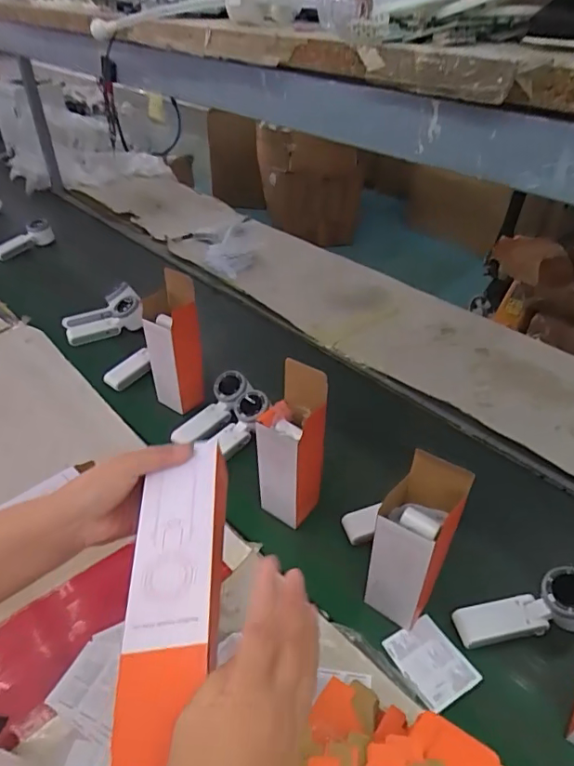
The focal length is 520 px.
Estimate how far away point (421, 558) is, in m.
0.546
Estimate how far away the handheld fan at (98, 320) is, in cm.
111.5
